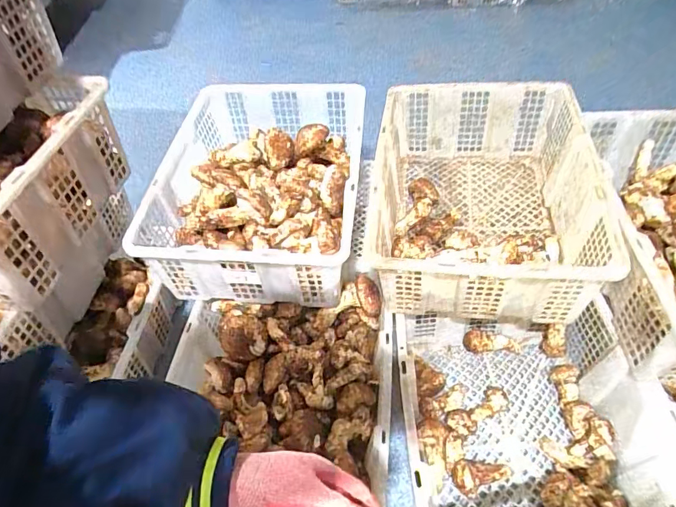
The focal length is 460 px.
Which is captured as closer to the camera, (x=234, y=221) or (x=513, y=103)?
(x=234, y=221)

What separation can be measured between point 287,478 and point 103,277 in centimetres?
71.8

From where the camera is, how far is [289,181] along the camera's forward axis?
32.40 inches

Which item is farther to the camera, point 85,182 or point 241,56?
point 241,56

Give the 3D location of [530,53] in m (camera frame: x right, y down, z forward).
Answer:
(0.699, -0.726, 1.653)

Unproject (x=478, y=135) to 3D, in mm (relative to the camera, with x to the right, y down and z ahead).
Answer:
(301, -252, 973)

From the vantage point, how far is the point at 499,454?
75.2 centimetres

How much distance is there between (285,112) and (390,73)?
93.7 centimetres

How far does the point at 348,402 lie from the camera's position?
2.388ft

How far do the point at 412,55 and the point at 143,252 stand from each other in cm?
157.0

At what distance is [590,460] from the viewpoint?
718mm

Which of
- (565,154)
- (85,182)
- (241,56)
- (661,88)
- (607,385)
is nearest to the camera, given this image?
(85,182)

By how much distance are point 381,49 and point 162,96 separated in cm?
86.9

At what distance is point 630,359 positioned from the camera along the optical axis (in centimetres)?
68.2

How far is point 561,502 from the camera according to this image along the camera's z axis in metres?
0.660

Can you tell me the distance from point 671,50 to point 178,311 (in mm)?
1740

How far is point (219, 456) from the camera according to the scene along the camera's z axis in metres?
0.321

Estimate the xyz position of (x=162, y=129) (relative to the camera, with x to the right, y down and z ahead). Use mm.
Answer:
(-571, -405, 1486)

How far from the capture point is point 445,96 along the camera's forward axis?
93.0cm

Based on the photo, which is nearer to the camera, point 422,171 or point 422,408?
point 422,408

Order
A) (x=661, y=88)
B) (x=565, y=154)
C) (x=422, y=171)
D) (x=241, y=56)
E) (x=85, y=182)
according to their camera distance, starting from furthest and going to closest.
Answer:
(x=241, y=56) → (x=661, y=88) → (x=422, y=171) → (x=565, y=154) → (x=85, y=182)

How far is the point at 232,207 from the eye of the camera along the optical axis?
757 mm

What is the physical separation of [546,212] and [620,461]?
1.435ft
